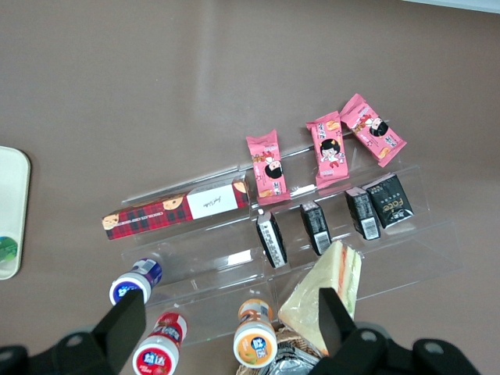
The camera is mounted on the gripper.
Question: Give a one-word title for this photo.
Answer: Groceries

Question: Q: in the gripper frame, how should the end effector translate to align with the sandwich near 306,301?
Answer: Right 0.080m, down 0.130m.

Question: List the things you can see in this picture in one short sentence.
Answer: There are pink snack packets, small black packages, a red plaid box, three bottles with colourful caps, a sandwich, clear tiered shelving, part of a pale tray and black gripper fingers.

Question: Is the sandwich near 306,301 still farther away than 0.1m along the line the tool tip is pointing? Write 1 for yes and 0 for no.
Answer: 1

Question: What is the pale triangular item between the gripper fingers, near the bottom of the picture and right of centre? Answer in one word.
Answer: Sandwich

